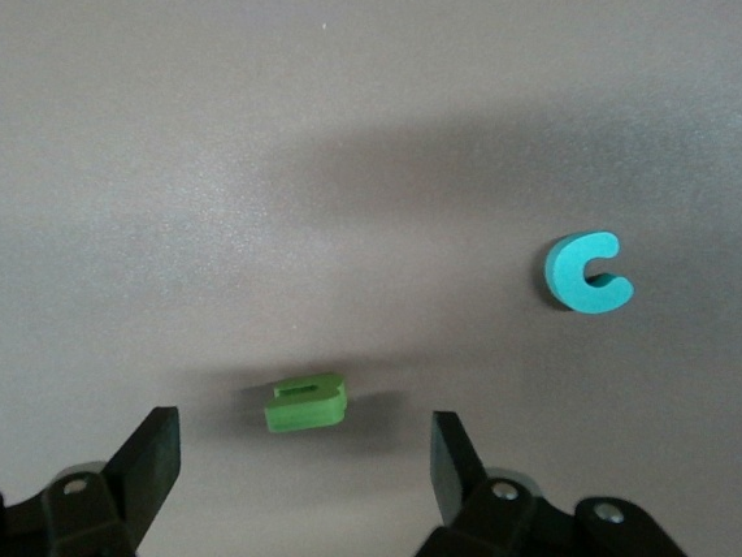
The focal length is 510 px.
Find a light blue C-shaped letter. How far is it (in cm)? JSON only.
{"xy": [602, 293], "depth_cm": 15.2}
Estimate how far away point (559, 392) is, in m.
0.164
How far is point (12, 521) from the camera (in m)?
0.103
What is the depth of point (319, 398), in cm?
15.1
